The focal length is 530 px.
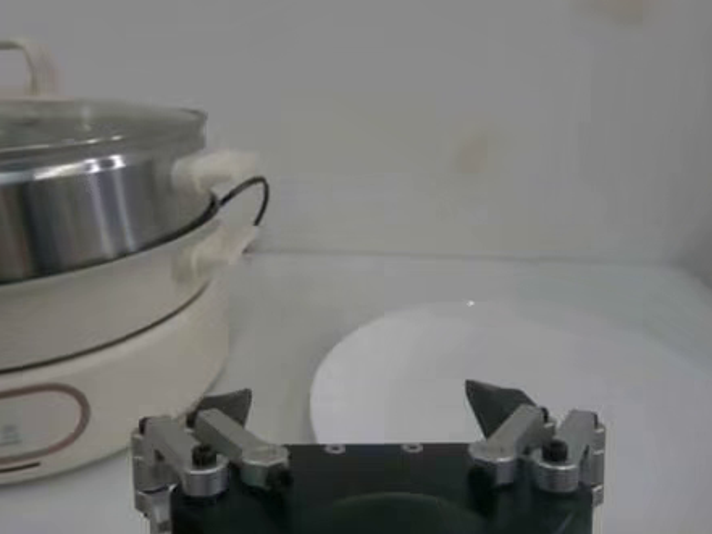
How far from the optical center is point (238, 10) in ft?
2.141

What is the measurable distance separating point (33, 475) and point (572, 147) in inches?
26.12

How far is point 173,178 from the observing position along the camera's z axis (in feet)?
1.177

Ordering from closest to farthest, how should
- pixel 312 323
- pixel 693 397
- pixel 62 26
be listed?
pixel 693 397, pixel 312 323, pixel 62 26

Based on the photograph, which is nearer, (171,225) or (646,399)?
(171,225)

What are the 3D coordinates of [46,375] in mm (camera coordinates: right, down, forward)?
(-196, 68, 326)

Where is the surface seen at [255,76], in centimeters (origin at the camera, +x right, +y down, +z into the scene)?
(-12.9, -24.5, 68.2)

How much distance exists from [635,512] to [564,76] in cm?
51.0

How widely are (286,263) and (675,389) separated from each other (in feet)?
1.530

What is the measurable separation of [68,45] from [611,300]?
758mm

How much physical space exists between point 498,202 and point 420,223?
0.346 ft

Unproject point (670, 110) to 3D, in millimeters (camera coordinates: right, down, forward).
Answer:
(384, -191, 661)

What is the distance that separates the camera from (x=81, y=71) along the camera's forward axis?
0.703m

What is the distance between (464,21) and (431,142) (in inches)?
5.74

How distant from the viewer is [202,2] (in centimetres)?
65.2

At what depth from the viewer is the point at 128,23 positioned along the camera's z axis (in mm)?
673

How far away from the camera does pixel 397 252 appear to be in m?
0.748

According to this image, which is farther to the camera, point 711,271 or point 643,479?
point 711,271

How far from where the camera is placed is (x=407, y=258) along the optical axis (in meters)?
0.729

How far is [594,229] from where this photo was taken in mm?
720

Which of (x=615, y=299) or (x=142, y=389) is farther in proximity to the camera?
(x=615, y=299)

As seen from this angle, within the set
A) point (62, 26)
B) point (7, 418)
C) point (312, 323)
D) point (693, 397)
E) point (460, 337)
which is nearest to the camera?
point (7, 418)

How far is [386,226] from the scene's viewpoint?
739mm
